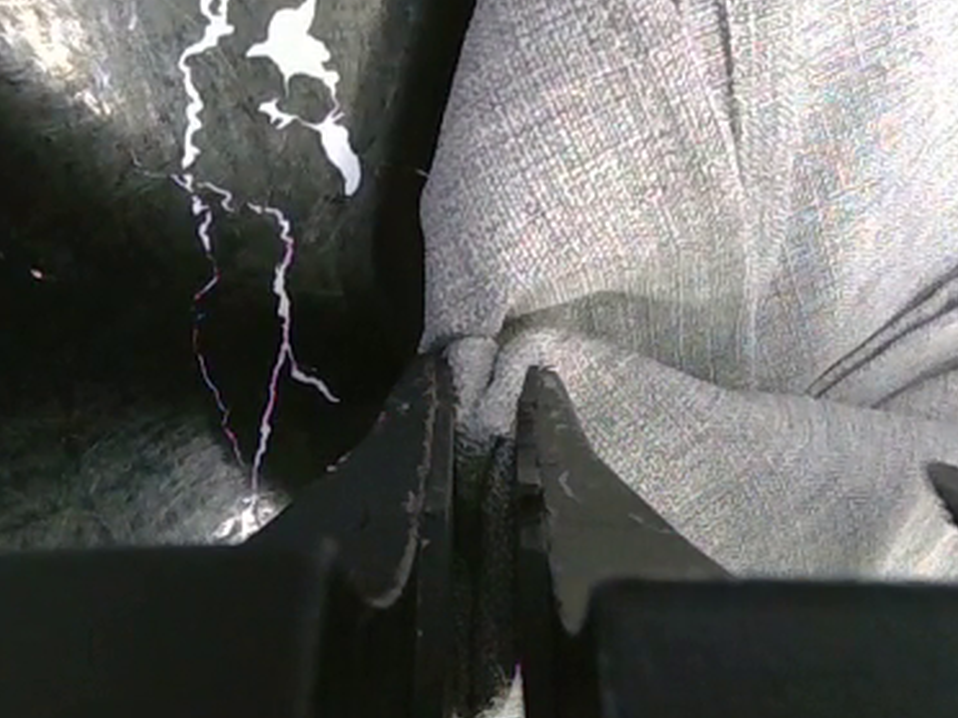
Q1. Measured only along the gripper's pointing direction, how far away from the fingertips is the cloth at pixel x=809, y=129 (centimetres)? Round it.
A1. 6 cm.

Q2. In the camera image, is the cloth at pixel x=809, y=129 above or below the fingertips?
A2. The cloth at pixel x=809, y=129 appears above the fingertips in the camera image.

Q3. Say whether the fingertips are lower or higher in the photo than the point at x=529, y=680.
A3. In the photo, the fingertips appear higher than the point at x=529, y=680.

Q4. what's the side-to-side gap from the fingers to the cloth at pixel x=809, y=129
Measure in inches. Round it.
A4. 2 in to the right, roughly.

